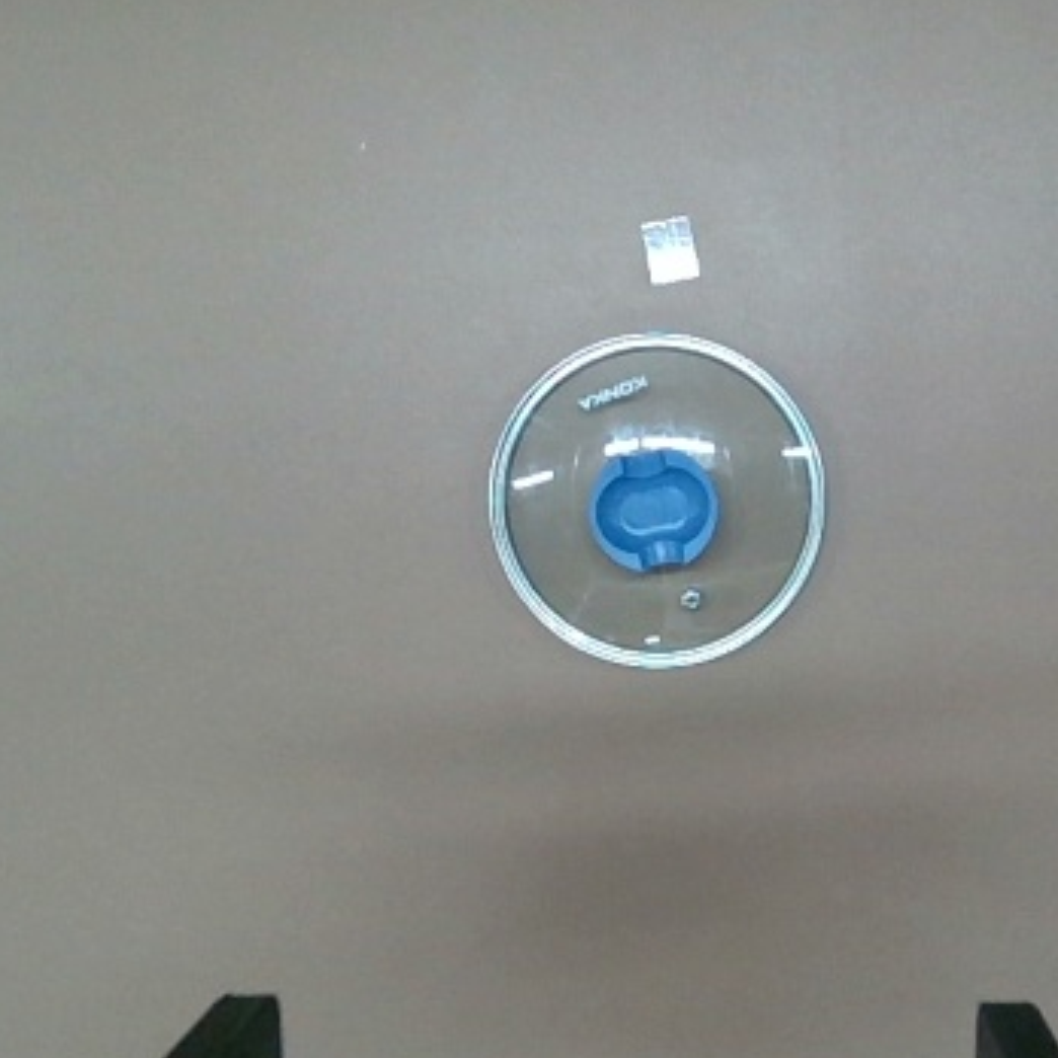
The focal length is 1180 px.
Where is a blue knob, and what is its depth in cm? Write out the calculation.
Pixel: (655, 503)
Endpoints: (591, 510), (719, 510)
Size in pixels = 719 - 591 = 128 px
Actual size ≈ 6.2 cm
Distance = focal length × actual size / size in pixels = 1180 × 6.2 / 128 = 57.2 cm
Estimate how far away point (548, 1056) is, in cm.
65.1
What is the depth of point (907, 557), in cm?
61.6
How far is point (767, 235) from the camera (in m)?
0.598
